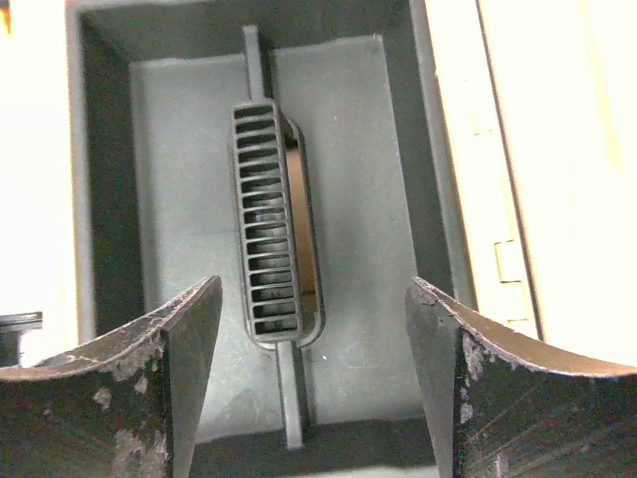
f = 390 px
Report the depth difference of the point at (349, 64) with respect to the point at (617, 229). (Unit: centimeters) Format: JSON

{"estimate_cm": 8.8}

Which is nearer to us in this shot, the point at (121, 90) or the point at (77, 338)? Format: JSON

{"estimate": "point at (77, 338)"}

distance the point at (77, 338) and the point at (153, 72)
(Unit: centimeters) Format: JSON

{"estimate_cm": 17.6}

How far do you reckon the point at (121, 90) is from the point at (122, 216) (centimeters)? Format: JSON

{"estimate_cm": 8.3}

what is distance of the point at (122, 216) to the camera
(Unit: centimeters) Format: JSON

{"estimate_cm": 23.5}

What distance separates the point at (349, 64) from the point at (617, 229) (centimeters)? Format: JSON

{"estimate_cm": 18.4}

